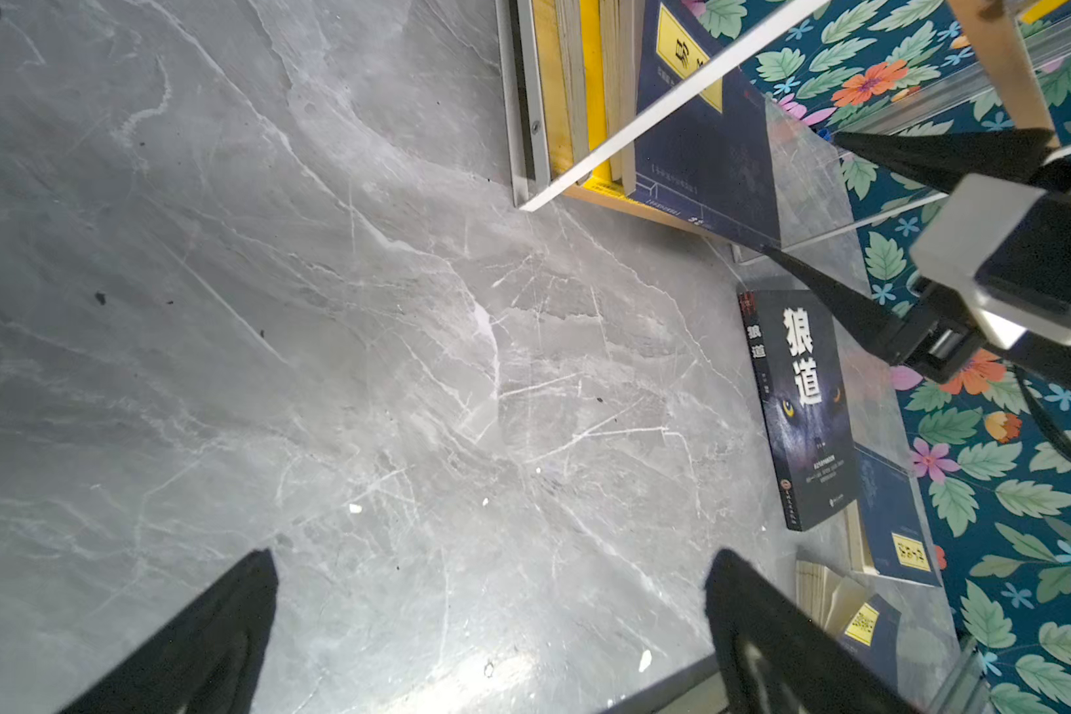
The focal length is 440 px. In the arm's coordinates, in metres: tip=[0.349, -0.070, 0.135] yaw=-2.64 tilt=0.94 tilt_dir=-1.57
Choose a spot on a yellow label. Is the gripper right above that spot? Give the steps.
Yellow label: pixel (678, 48)
Going straight down, the gripper lands at: (334, 534)
Offset right in the image: about 0.171 m
Offset up in the image: about 0.276 m
Image right, in the arm's axes = (cos(yaw), sin(yaw)) = (cos(-2.64), sin(-2.64)) = (-0.877, -0.481)
Image up, in the arm's axes = (-sin(yaw), cos(yaw)) = (0.481, -0.877)
Move = offset right * image right + offset up * image up = 0.171 * (-0.877, -0.481) + 0.276 * (0.481, -0.877) = (-0.017, -0.324) m
New position = tip + move = (0.349, -0.070) + (-0.017, -0.324) = (0.332, -0.394) m
Distance to move = sqrt((-0.017)^2 + (-0.324)^2) = 0.324 m
Lined up (within 0.02 m)? 0.324 >= 0.02, so no
